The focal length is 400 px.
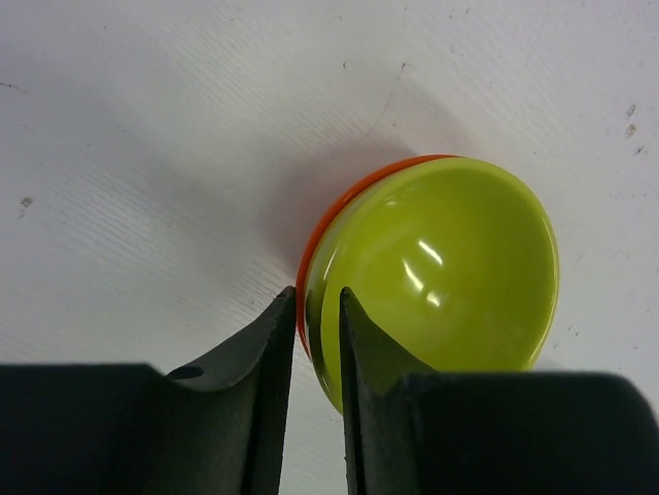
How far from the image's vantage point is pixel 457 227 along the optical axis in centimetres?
17.3

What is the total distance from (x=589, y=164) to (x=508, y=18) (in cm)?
9.3

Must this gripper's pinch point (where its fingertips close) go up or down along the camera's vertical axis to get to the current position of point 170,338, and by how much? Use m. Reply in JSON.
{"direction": "down", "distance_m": 0.020}

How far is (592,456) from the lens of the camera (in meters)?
0.029

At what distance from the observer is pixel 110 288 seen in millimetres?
190

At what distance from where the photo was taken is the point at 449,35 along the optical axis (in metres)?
0.193

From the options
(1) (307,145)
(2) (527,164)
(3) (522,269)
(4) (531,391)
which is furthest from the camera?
(2) (527,164)

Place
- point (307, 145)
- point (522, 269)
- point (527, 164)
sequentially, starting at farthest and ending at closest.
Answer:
point (527, 164), point (307, 145), point (522, 269)

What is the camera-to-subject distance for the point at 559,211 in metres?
0.230

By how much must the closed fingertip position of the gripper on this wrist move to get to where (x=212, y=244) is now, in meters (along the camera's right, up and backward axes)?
(-0.052, 0.027, -0.046)

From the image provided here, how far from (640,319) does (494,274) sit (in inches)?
6.33

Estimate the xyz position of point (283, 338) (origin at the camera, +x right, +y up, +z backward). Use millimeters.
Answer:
(-16, -27, -124)

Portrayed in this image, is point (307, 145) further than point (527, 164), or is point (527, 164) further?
point (527, 164)

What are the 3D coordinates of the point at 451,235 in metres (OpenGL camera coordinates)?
(0.051, 0.007, -0.176)

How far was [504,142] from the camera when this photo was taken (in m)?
0.212

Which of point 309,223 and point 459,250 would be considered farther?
point 309,223

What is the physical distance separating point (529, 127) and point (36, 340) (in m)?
0.270

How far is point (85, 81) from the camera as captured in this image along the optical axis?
6.60 inches

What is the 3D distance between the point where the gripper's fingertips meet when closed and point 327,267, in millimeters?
26

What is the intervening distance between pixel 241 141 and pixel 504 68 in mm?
137

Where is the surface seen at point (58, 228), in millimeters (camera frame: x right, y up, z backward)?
(-125, 10, -179)

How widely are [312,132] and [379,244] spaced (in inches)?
2.50

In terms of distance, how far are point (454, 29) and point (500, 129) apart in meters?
0.055

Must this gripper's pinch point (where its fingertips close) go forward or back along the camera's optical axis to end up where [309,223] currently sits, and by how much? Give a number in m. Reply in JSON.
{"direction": "forward", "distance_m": 0.053}

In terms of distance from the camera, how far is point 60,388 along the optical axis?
0.038 metres

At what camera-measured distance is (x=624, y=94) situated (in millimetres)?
220
